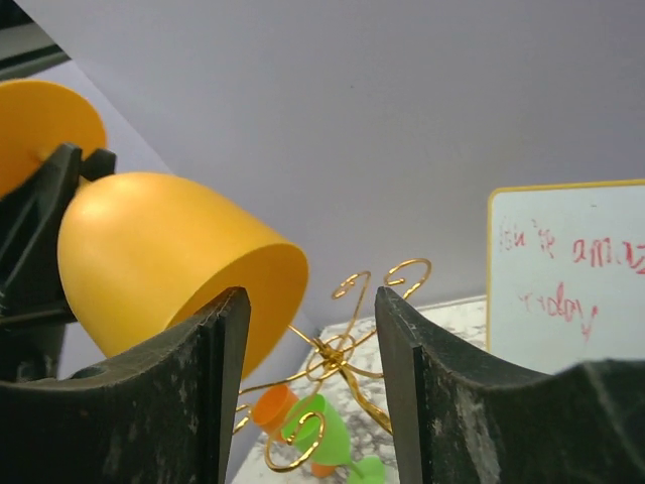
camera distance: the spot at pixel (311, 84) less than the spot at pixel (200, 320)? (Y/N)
N.
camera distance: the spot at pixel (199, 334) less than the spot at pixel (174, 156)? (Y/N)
Y.
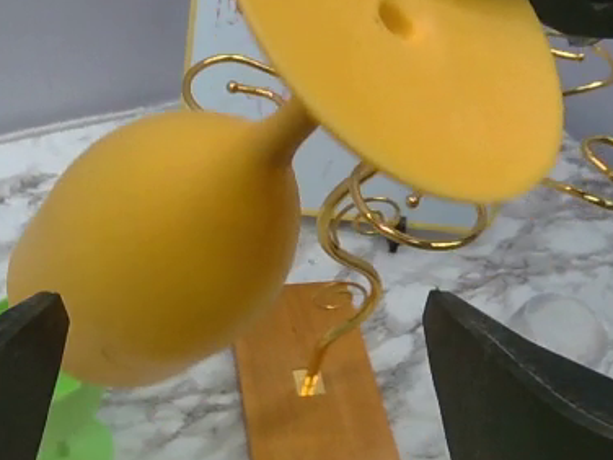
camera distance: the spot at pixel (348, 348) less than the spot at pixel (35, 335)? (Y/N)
N.
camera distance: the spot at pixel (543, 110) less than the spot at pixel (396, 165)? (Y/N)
N.
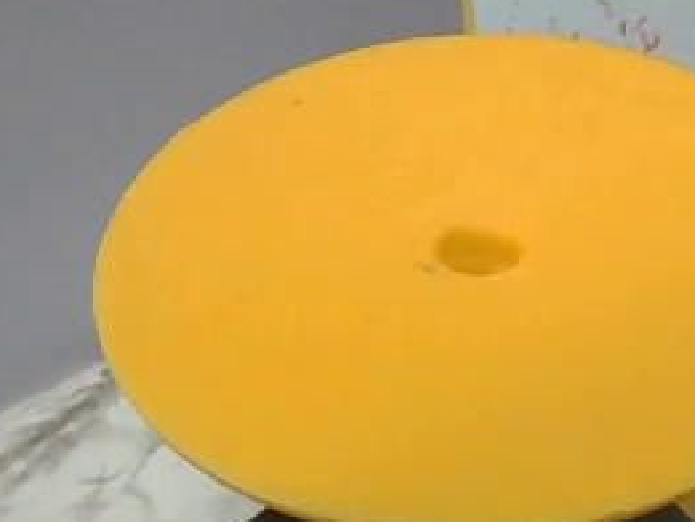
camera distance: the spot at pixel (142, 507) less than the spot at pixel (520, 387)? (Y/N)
N.
